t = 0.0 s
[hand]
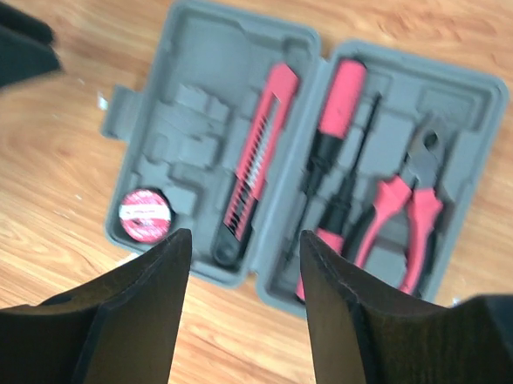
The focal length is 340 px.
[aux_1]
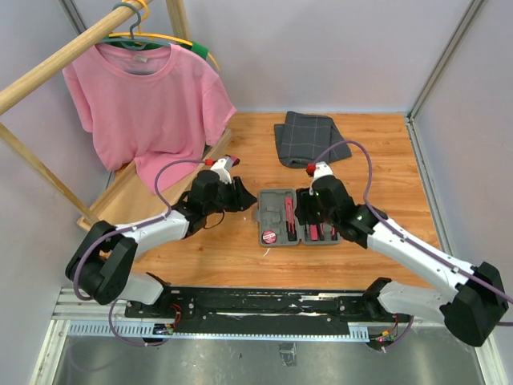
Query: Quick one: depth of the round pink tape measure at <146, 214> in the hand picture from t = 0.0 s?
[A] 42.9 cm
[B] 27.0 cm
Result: [B]
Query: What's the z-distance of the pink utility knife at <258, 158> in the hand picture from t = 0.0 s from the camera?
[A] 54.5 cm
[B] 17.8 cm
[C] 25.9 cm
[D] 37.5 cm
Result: [C]
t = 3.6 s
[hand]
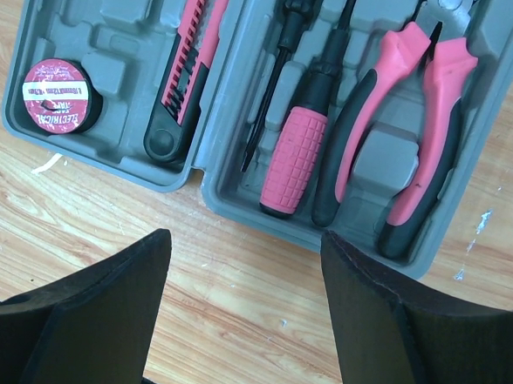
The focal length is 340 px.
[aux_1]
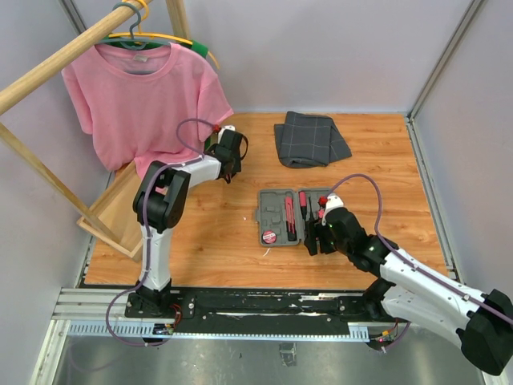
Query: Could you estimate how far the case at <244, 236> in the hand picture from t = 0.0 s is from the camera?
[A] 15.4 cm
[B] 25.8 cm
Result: [B]
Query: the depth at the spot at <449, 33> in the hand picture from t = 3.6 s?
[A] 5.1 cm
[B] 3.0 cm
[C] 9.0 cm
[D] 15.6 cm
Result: [D]
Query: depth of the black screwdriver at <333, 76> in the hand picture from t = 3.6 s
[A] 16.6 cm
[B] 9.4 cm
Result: [A]
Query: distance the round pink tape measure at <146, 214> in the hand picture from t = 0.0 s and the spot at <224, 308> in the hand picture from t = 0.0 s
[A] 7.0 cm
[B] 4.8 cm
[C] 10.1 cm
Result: [C]
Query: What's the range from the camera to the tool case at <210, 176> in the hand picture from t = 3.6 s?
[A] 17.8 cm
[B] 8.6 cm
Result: [A]
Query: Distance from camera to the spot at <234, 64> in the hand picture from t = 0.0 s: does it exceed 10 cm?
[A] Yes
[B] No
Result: [A]
